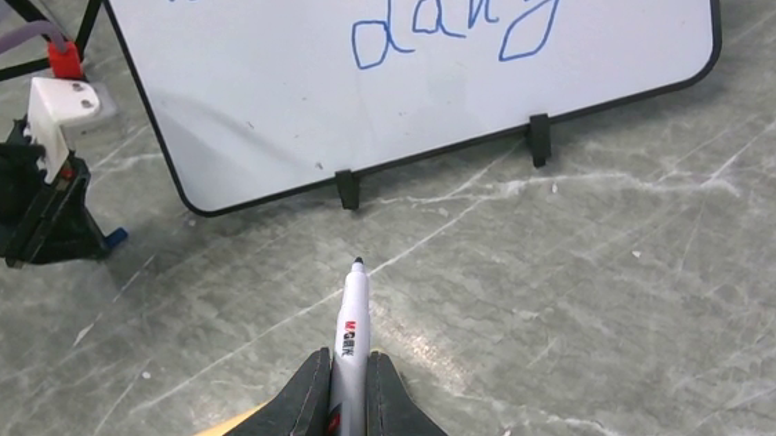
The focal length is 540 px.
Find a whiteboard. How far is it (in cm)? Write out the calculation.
Pixel: (280, 79)
Opposite edges: (142, 93), (653, 93)
Size in pixels = 653 - 142 = 511 px
Actual size: about 38.6 cm
Depth = focal length * actual size / size in pixels = 540 * 38.6 / 511 = 40.8 cm
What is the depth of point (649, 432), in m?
0.328
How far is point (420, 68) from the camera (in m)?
0.397
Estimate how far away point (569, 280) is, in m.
0.376
